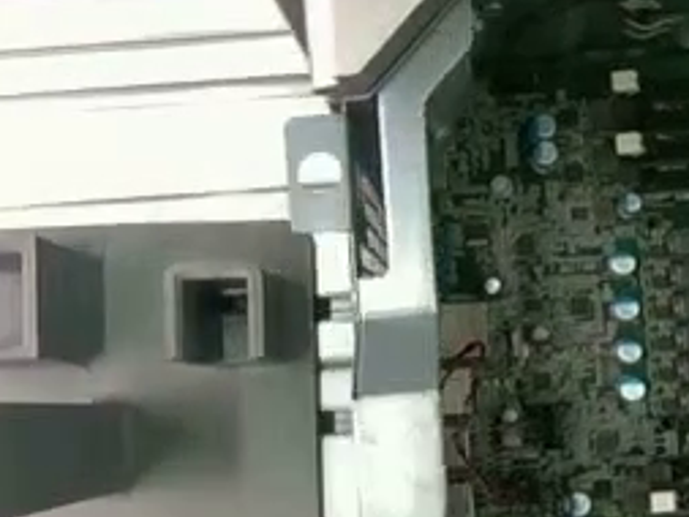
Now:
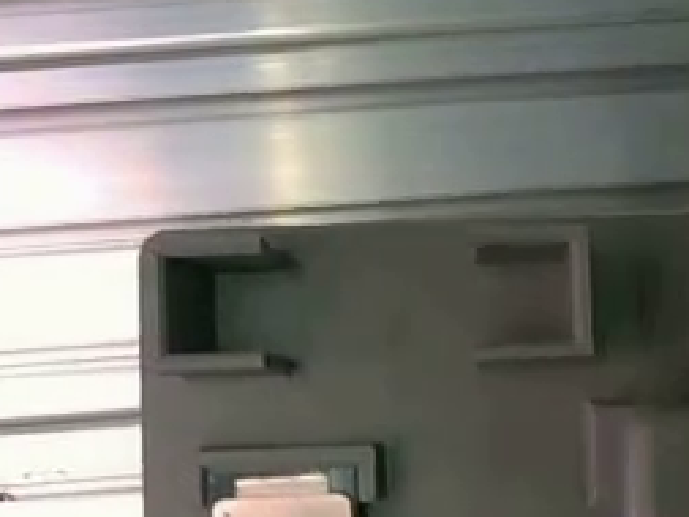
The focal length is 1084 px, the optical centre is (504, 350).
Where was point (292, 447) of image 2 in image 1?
out of view
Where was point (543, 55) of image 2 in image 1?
[63, 74]
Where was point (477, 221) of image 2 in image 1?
out of view
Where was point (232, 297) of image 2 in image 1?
out of view
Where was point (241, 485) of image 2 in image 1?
out of view
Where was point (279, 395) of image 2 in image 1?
out of view
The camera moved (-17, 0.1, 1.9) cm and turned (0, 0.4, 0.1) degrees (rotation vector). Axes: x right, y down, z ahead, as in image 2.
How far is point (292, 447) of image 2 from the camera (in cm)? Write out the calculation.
Same point in image 1: out of view, so can't triangulate
Depth by eye: about 33.4 cm
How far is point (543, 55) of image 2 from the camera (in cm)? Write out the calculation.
Same point in image 1: (63, 74)
Lens distortion: small
With the camera's turn undone = (63, 74) rotated by (0, -0.4, -0.1) degrees = (54, 74)
Shift in x = 54 - 543 = -489 px
Pixels from centre = 54 - 504 = -450 px
Depth = (focal length * move right - pixels from centre * move ahead) / shift = (1084 * (-17) - (-450) * 1.9) / (-489) = (-18428 - (-855)) / (-489) = -17573 / (-489) = 35.9 cm
